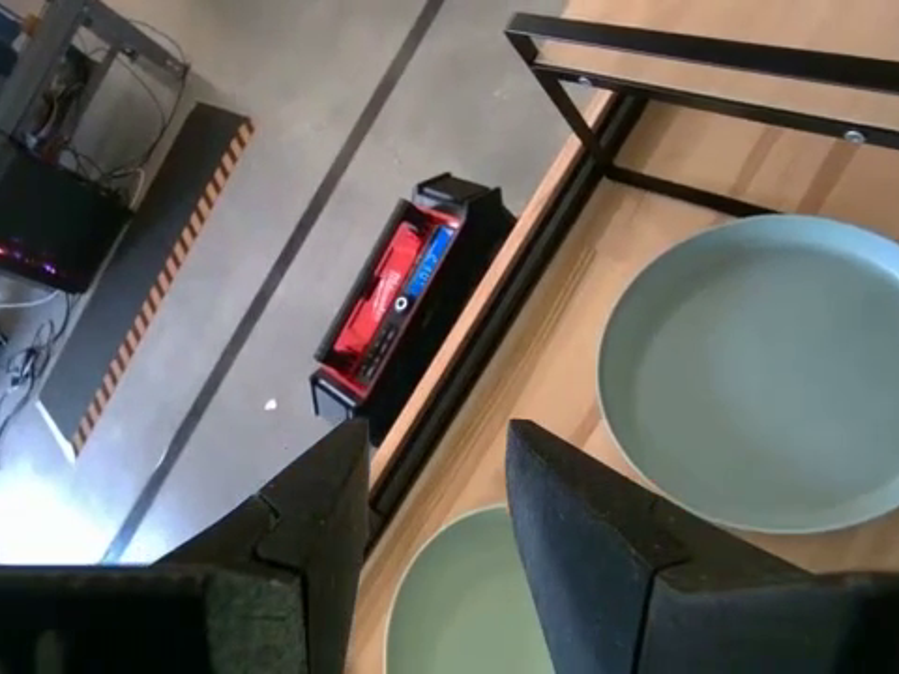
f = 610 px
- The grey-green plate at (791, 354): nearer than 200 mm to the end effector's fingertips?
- No
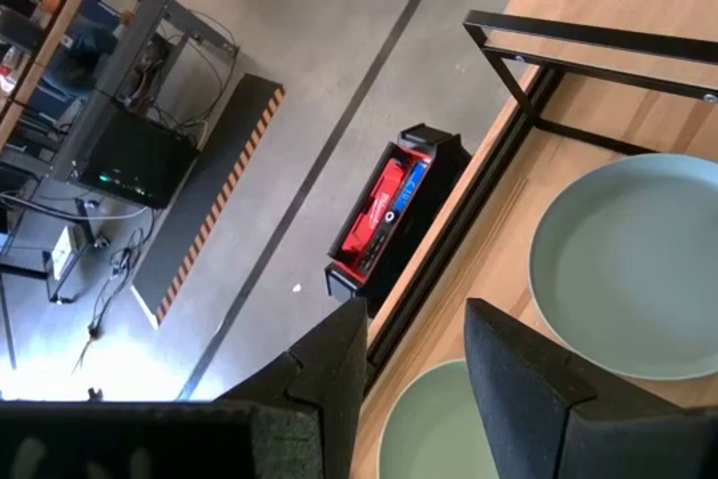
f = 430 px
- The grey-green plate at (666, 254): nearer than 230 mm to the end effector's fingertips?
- No
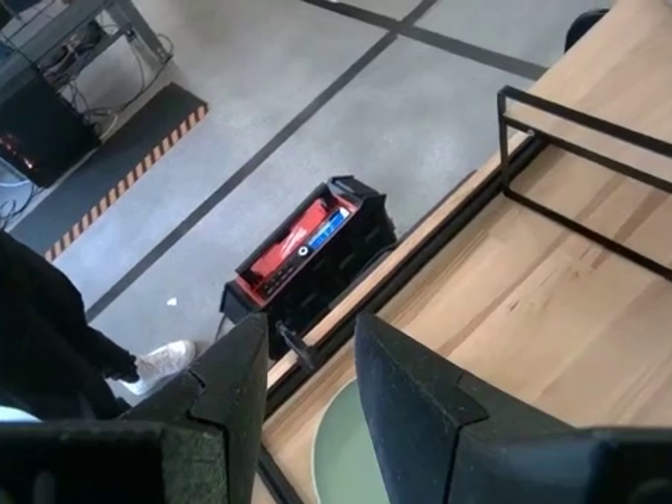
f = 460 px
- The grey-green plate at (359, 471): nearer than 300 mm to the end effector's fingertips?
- No
